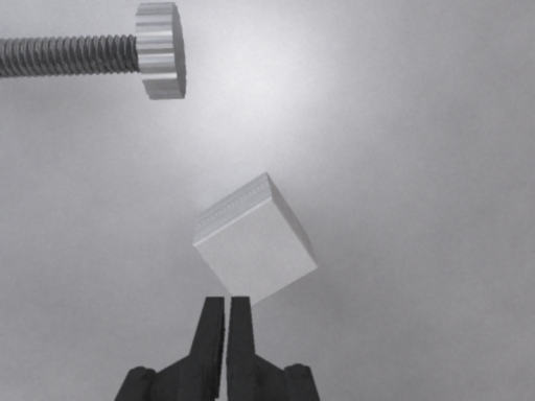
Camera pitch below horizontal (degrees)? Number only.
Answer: 70
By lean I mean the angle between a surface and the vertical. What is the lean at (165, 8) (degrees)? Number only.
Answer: 25
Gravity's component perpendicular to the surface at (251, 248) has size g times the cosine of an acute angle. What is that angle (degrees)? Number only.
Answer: 0
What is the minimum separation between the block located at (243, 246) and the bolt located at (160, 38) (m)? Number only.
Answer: 0.052
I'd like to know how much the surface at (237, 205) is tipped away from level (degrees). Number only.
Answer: 90
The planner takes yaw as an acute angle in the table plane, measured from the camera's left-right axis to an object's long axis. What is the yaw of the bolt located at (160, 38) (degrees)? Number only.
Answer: 2
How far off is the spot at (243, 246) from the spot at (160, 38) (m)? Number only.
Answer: 0.091
